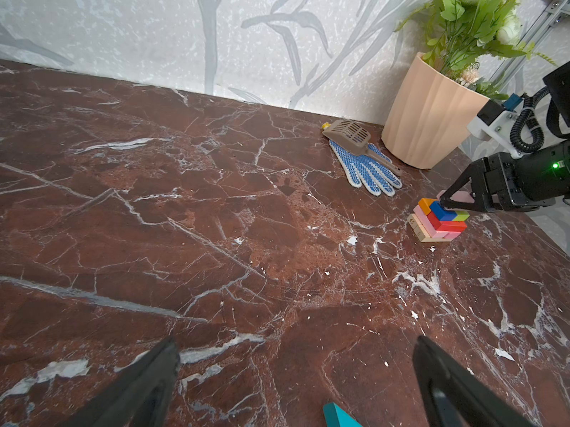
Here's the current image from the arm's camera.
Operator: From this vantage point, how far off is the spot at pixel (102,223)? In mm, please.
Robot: Approximately 282 millimetres.
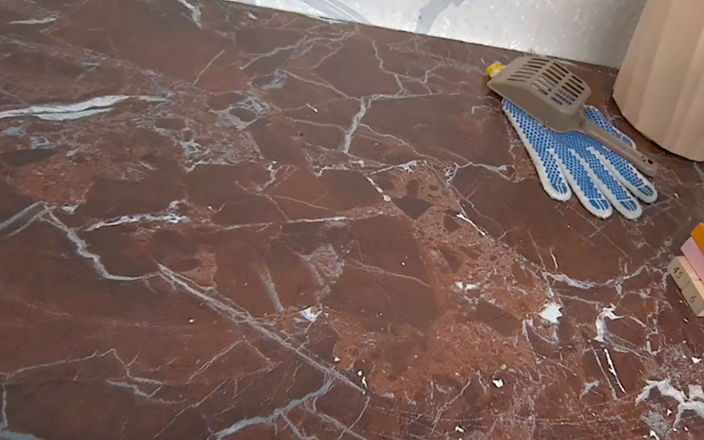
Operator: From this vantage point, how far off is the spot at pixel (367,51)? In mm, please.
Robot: Approximately 543 millimetres.
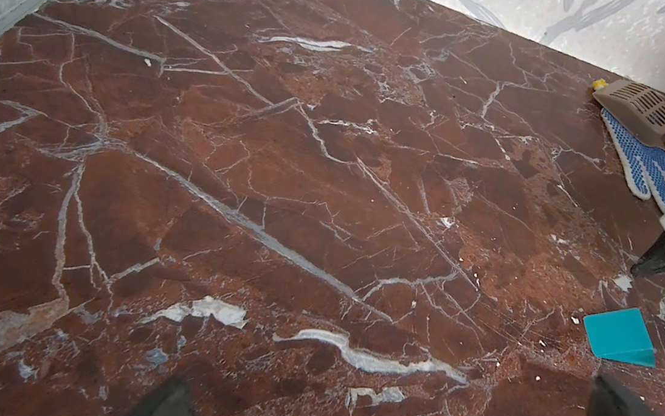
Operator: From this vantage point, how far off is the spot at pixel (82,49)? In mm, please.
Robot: Approximately 352 millimetres.
